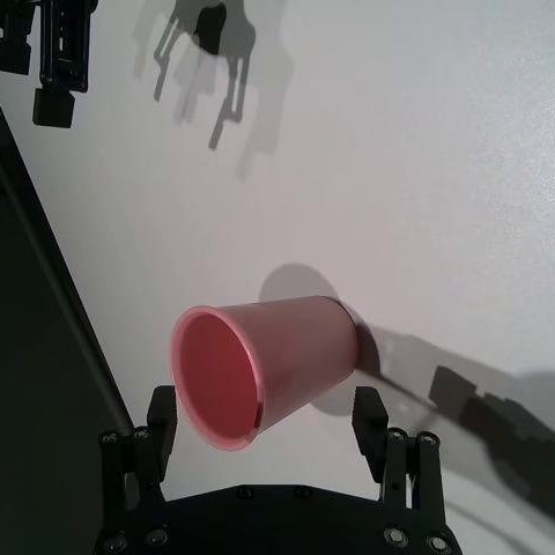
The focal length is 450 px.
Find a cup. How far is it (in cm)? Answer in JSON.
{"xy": [264, 357], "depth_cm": 18.6}
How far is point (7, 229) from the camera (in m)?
1.224
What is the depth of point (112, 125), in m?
0.418
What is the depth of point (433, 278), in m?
0.207
